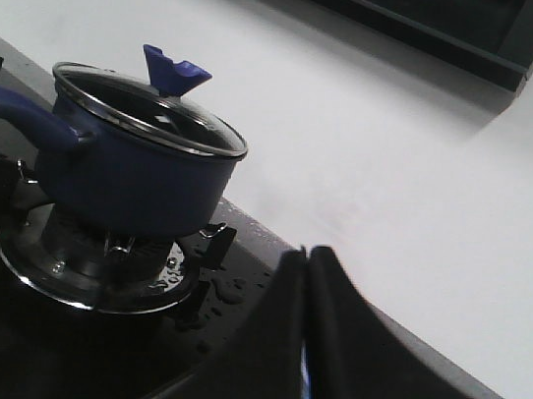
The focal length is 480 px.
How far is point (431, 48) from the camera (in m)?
0.539
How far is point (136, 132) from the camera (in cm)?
35.6
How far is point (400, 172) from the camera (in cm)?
61.5
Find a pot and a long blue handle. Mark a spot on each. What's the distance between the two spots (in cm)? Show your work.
Pot: at (135, 160), depth ≈ 36.5 cm
Long blue handle: at (43, 128), depth ≈ 33.9 cm
Difference across the image ≈ 5.9 cm
Depth difference = 36.5 − 33.9 = 2.6 cm
Straight-line distance = √(difference across the image² + depth difference²) = √(5.9² + 2.6²) = 6.4 cm
